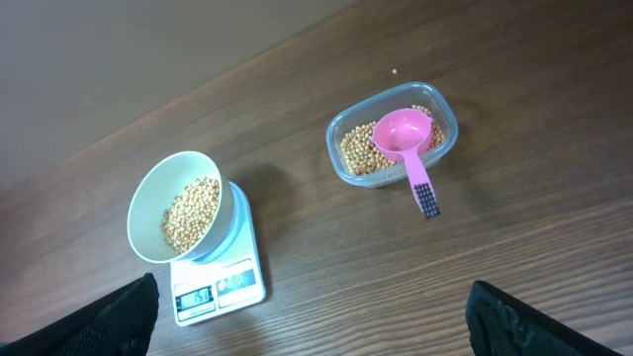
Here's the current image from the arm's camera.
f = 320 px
### Can you see if the scale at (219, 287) is left of the fingertips?
(1) Yes
(2) No
(1) Yes

### Is the container at (413, 93) sitting left or right of the fingertips?
(1) left
(2) right
(2) right

### Relative to the gripper, how far over to the left or right is the scoop at (403, 137)?
(1) 11.4 cm to the left
(2) 11.4 cm to the right
(2) 11.4 cm to the right

### remaining TCP advance to the container at (413, 93)?
(1) 37.1 cm
(2) 76.4 cm
(1) 37.1 cm

